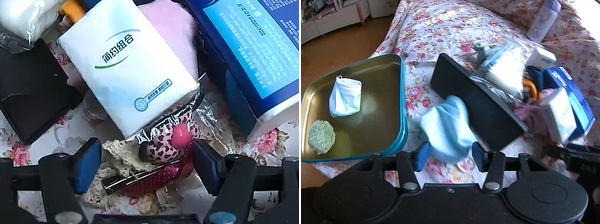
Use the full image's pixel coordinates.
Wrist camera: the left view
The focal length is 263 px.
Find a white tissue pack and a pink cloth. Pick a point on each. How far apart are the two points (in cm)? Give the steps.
White tissue pack: at (127, 59), depth ~ 14.5 cm
Pink cloth: at (176, 31), depth ~ 17.7 cm
Difference in the image plane ~ 3.8 cm
Depth difference = 17.7 - 14.5 = 3.2 cm
Straight-line distance = sqrt(difference in the image plane**2 + depth difference**2) = sqrt(3.8**2 + 3.2**2) = 5.0 cm
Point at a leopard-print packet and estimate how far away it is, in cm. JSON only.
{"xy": [168, 132], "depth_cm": 14.2}
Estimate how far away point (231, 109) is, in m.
0.188
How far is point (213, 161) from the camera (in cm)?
9.5
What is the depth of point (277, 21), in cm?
15.4
